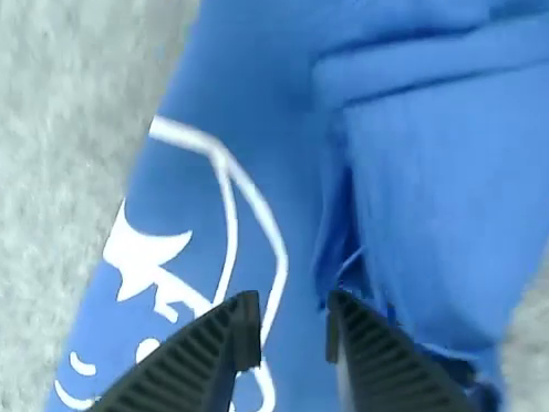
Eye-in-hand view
1. Which is more close to camera, the surface at (470,122) or the surface at (85,322)?
surface at (470,122)
2. Give me the depth of the surface at (58,363). In cm, please.
20.7
3. Between the surface at (65,132) and the surface at (292,288), what's the distance, in cm?
10.9
